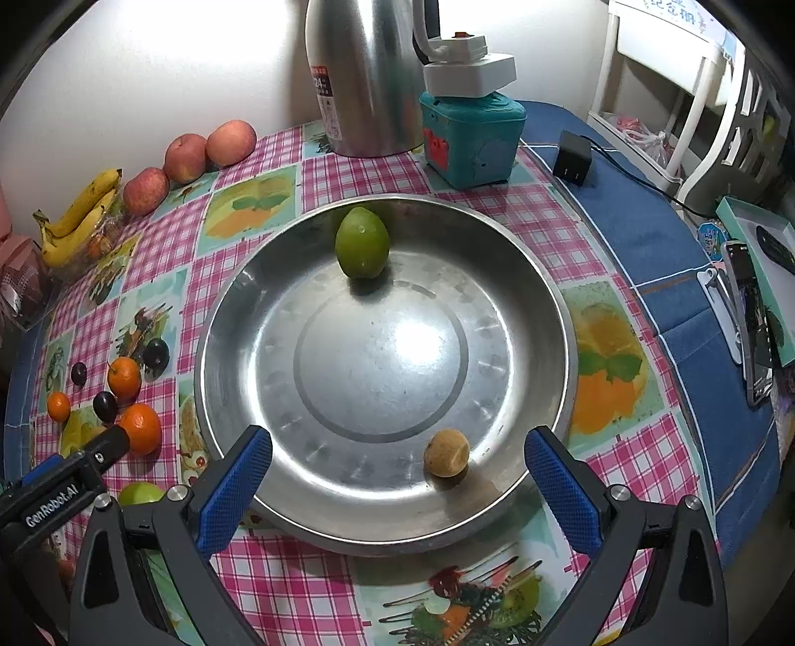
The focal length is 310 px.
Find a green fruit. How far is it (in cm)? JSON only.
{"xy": [362, 236], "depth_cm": 19.6}
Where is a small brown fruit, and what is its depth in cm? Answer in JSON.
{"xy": [445, 456], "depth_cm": 14.6}
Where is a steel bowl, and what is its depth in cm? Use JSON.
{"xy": [352, 373], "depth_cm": 19.3}
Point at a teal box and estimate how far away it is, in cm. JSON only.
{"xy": [470, 135], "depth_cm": 20.4}
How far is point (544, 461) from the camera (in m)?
0.089
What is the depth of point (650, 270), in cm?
21.0
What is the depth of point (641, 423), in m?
0.156
